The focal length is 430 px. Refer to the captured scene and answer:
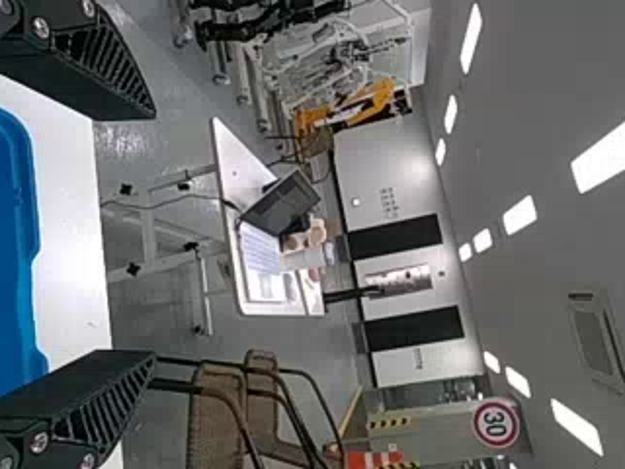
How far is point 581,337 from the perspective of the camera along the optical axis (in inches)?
156.73

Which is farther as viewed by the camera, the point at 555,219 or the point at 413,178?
the point at 413,178

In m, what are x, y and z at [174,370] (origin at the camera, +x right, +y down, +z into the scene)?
(-0.670, 0.660, 2.050)

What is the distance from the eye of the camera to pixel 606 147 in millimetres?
2879

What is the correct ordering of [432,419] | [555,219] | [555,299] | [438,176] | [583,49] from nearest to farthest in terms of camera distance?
[583,49] → [555,219] → [555,299] → [432,419] → [438,176]

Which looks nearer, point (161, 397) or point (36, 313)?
point (36, 313)

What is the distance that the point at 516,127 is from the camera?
4643mm

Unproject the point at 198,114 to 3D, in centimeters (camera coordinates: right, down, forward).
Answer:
(-82.4, -86.5, 303.3)

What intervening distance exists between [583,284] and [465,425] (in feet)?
14.913

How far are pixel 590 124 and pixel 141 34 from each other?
10.411ft

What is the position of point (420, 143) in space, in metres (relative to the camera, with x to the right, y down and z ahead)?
(2.102, -1.771, 8.258)

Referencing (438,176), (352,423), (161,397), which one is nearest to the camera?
(161,397)

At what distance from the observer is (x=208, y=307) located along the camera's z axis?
2355mm

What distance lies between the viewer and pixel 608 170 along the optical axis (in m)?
2.907

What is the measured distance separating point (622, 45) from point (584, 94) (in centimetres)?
56.6

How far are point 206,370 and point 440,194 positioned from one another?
25.007 feet

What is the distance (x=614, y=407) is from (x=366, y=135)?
6004 mm

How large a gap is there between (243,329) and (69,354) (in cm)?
264.2

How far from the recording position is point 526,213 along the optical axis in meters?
4.856

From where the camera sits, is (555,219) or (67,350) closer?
(67,350)

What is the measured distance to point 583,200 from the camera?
3550 millimetres

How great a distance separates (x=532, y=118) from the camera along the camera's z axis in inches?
165.35

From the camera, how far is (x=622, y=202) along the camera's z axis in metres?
2.979
